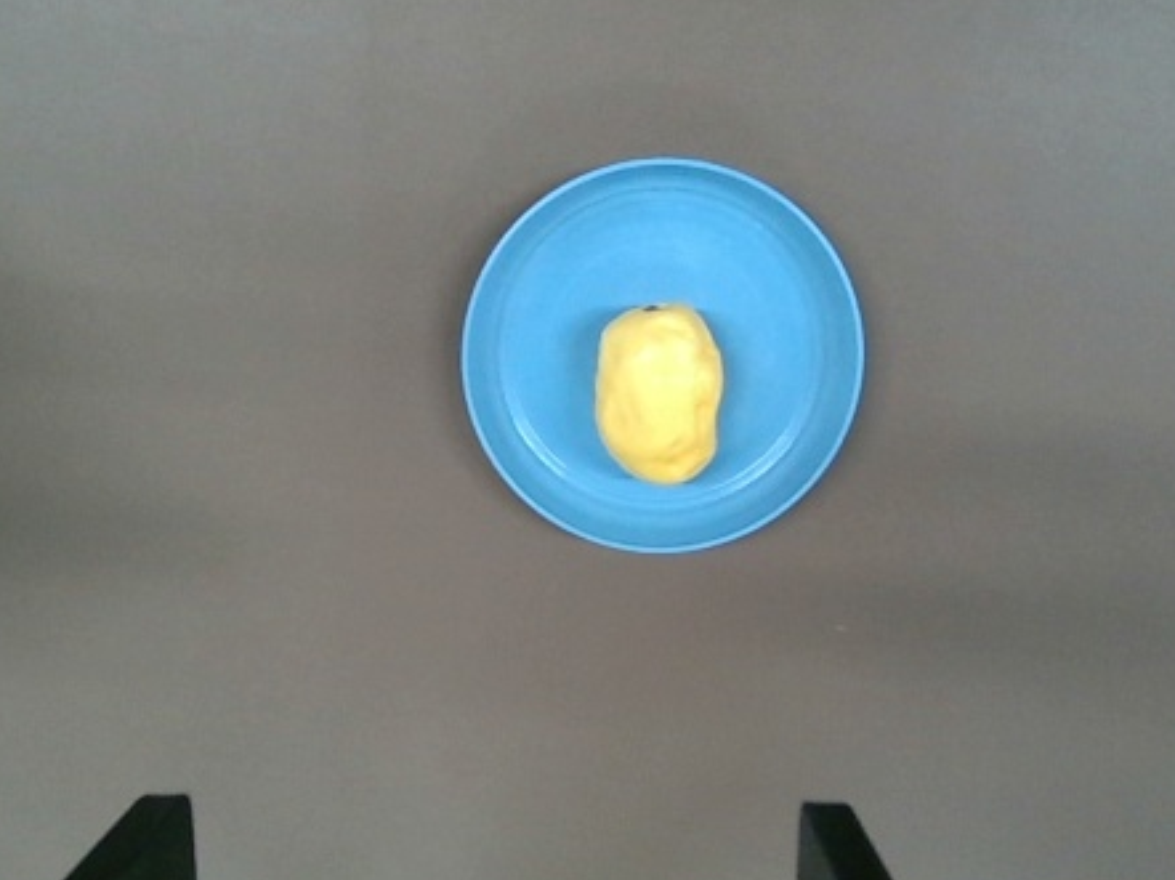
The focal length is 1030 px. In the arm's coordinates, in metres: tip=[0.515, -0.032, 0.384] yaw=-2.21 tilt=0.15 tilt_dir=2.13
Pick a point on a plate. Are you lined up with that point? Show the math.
Plate: pixel (647, 232)
Going straight down, the gripper lands at: (583, 380)
Gap right in the image: about 0.033 m
Gap up in the image: about 0.075 m
Image right, in the arm's axes = (cos(yaw), sin(yaw)) = (cos(-2.21), sin(-2.21)) = (-0.597, -0.803)
Image up, in the arm's axes = (-sin(yaw), cos(yaw)) = (0.803, -0.597)
Move = gap right * image right + gap up * image up = 0.033 * (-0.597, -0.803) + 0.075 * (0.803, -0.597) = (0.041, -0.071) m
Goal = tip + move = (0.515, -0.032) + (0.041, -0.071) = (0.556, -0.103) m
Distance to move = sqrt(0.041^2 + (-0.071)^2) = 0.082 m
Lined up (within 0.02 m)? 0.082 >= 0.02, so no
